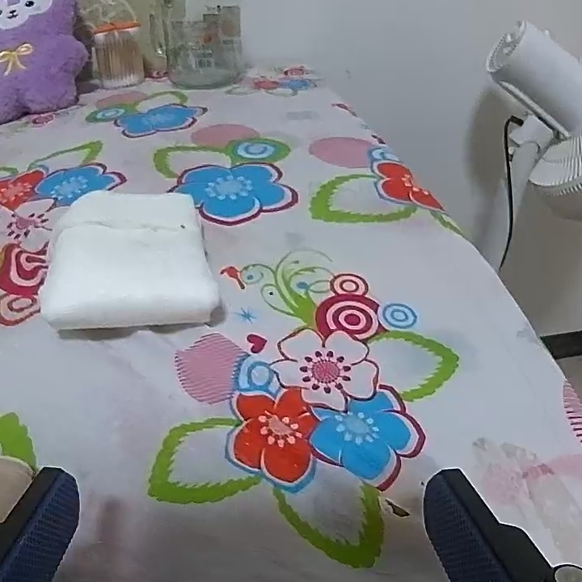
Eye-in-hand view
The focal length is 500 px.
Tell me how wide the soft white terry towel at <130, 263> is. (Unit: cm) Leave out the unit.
6.6
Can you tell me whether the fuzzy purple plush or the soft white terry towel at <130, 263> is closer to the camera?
soft white terry towel
